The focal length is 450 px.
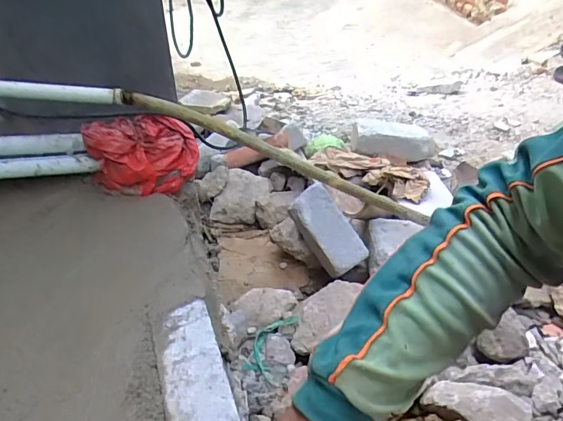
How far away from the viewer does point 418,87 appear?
2.007m

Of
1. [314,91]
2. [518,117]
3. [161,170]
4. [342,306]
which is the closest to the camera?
[342,306]

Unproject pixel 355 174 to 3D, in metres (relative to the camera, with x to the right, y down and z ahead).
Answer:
(0.167, -0.082, 1.016)

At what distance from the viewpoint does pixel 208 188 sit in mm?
1037

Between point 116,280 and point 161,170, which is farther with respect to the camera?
point 161,170

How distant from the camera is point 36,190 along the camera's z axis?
808mm

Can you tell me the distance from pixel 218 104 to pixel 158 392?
119.5cm

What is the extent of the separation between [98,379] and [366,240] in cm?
50.7

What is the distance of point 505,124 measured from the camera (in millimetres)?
1447

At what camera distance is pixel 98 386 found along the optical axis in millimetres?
503

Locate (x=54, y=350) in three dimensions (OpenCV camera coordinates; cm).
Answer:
(-27.7, 17.1, 55.1)

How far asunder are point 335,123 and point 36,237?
3.403 ft

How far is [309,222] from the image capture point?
79.1 centimetres

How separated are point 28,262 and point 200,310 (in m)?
0.294

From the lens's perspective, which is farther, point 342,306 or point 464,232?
point 342,306

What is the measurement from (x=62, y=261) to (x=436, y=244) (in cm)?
55.7

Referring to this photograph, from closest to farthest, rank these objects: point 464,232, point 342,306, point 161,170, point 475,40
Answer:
point 464,232 < point 342,306 < point 161,170 < point 475,40

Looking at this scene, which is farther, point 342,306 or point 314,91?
point 314,91

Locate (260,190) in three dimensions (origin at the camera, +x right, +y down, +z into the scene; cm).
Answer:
(-5.0, -4.8, 107.2)

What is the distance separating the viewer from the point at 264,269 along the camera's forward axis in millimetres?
852

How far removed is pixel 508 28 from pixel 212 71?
1525 mm

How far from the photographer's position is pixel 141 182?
785 millimetres

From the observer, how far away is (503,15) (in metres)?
2.391
